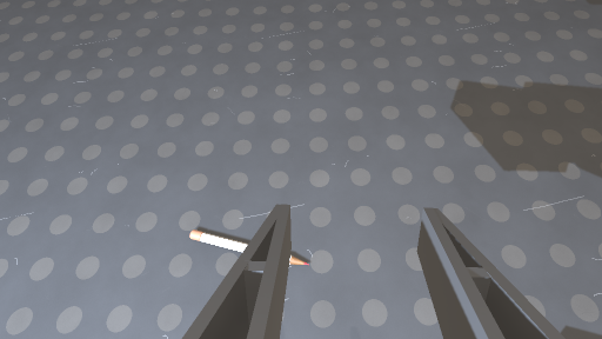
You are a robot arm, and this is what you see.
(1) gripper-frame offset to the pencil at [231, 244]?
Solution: left 95 millimetres, down 141 millimetres, forward 160 millimetres
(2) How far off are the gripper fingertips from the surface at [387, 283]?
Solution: approx. 216 millimetres
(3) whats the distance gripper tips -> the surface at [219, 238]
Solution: approx. 240 millimetres
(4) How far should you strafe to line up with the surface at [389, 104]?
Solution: right 65 millimetres
